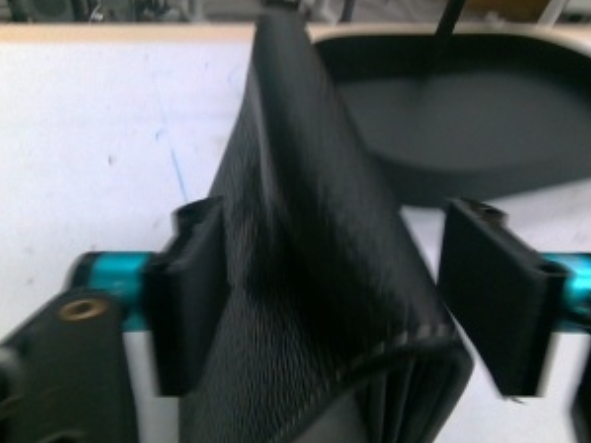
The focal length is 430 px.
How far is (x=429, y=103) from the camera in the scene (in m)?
0.323

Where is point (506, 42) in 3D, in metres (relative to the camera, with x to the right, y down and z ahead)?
(0.184, -0.155, 0.371)

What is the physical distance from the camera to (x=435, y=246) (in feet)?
0.729

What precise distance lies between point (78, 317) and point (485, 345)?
7.8cm

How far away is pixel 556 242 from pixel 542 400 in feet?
0.331

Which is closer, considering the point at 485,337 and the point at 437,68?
the point at 485,337

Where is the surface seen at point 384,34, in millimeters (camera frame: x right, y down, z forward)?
(67, -141, 324)

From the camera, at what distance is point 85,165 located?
22.2 cm

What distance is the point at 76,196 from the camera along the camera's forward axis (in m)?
0.207

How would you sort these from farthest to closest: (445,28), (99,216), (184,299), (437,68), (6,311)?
1. (437,68)
2. (445,28)
3. (99,216)
4. (6,311)
5. (184,299)

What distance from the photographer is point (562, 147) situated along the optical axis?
0.310 m

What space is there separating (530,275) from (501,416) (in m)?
0.117

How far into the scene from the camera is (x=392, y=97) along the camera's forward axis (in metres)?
0.320

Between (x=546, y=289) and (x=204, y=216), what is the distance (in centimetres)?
7.0

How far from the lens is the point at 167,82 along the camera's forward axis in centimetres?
28.7

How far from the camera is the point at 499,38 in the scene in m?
0.368

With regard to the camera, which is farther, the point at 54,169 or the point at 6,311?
the point at 54,169
